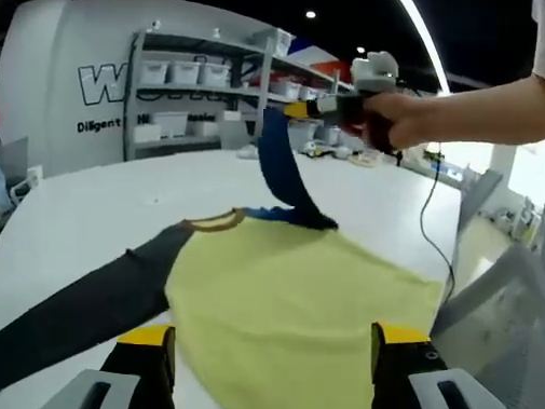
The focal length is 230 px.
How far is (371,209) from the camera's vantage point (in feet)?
2.050

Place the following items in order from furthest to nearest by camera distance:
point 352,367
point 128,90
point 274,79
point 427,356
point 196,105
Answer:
point 274,79
point 196,105
point 128,90
point 352,367
point 427,356

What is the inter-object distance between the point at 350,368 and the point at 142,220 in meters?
0.442

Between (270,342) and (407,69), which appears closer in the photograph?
(270,342)

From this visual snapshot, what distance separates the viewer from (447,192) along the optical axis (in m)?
1.160

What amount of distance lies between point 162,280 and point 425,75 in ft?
19.981

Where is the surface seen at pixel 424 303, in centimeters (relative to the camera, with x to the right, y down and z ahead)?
(23.3, 14.7, 26.9)

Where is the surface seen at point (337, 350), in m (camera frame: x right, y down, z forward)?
(0.069, 0.153, 0.201)

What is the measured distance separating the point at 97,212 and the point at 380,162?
5.988 feet

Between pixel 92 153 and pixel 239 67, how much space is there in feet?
7.084

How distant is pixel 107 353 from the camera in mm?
150

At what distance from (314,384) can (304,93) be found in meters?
3.366

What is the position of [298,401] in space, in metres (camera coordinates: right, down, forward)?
(0.022, 0.171, 0.143)

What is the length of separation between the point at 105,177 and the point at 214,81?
71.39 inches

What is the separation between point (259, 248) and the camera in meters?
0.375

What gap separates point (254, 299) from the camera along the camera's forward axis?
0.265m

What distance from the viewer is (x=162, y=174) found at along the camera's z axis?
2.443ft

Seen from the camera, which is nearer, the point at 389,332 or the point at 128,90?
the point at 389,332

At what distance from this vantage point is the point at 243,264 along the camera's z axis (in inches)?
12.90

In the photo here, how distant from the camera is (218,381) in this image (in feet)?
0.513

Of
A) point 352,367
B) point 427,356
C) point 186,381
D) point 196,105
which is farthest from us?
point 196,105

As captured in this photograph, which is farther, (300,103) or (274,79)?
(274,79)

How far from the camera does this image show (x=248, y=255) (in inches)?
13.94
